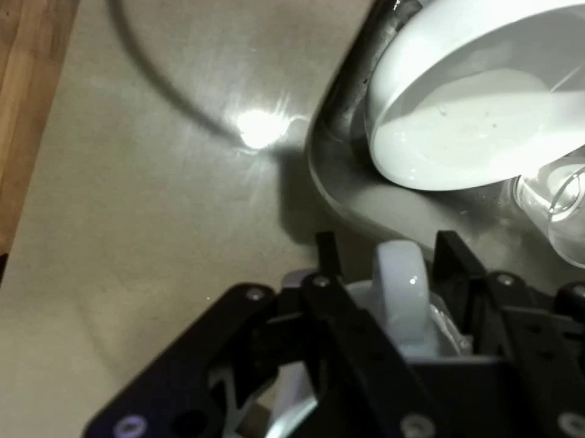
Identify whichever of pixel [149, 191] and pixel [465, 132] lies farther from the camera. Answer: Pixel [465, 132]
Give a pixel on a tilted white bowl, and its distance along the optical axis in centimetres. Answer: [503, 109], 27.2 cm
